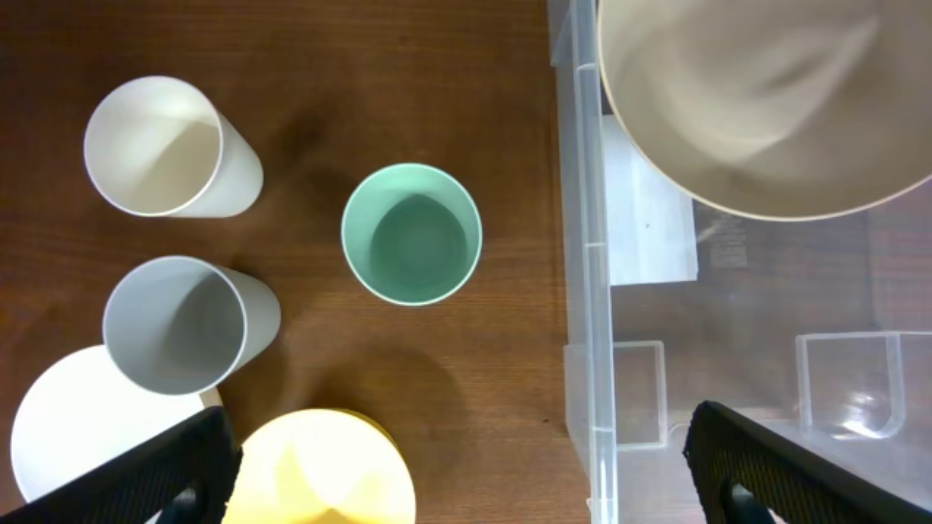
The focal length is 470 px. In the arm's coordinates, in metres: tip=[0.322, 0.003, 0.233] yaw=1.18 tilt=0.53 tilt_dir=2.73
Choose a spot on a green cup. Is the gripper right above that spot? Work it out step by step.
Green cup: at (412, 224)
Going straight down, the gripper lands at: (462, 334)
Error right in the image: about -0.036 m
Error up in the image: about 0.078 m
Image right, in the arm's axes = (cos(yaw), sin(yaw)) = (cos(1.18), sin(1.18)) = (0.381, 0.925)
Image up, in the arm's axes = (-sin(yaw), cos(yaw)) = (-0.925, 0.381)
Move = error right * image right + error up * image up = -0.036 * (0.381, 0.925) + 0.078 * (-0.925, 0.381) = (-0.086, -0.004) m
Target = tip + move = (0.322, 0.003) + (-0.086, -0.004) = (0.236, -0.001) m
Length of the move = sqrt((-0.086)^2 + (-0.004)^2) = 0.086 m
Lined up (within 0.02 m)? 0.086 >= 0.02, so no
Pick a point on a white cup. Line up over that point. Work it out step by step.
White cup: at (172, 165)
Going straight down, the gripper lands at: (462, 334)
Error right in the image: about -0.197 m
Error up in the image: about 0.114 m
Image right, in the arm's axes = (cos(yaw), sin(yaw)) = (cos(1.18), sin(1.18)) = (0.381, 0.925)
Image up, in the arm's axes = (-sin(yaw), cos(yaw)) = (-0.925, 0.381)
Move = error right * image right + error up * image up = -0.197 * (0.381, 0.925) + 0.114 * (-0.925, 0.381) = (-0.181, -0.139) m
Target = tip + move = (0.322, 0.003) + (-0.181, -0.139) = (0.141, -0.136) m
Length of the move = sqrt((-0.181)^2 + (-0.139)^2) = 0.228 m
Lined up before moving (within 0.02 m)? 0.228 >= 0.02, so no
